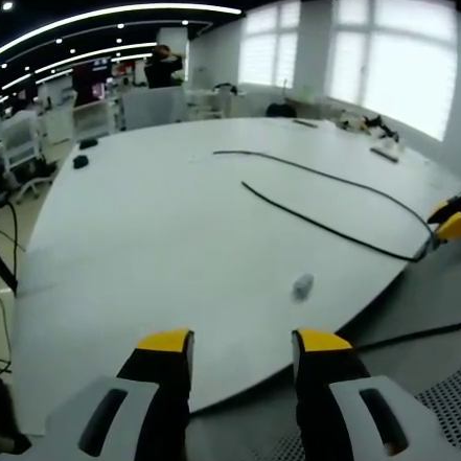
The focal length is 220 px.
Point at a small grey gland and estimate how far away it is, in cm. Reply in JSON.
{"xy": [301, 284], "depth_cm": 28.9}
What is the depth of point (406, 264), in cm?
34.2
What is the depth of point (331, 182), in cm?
58.7
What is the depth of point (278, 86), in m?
2.865
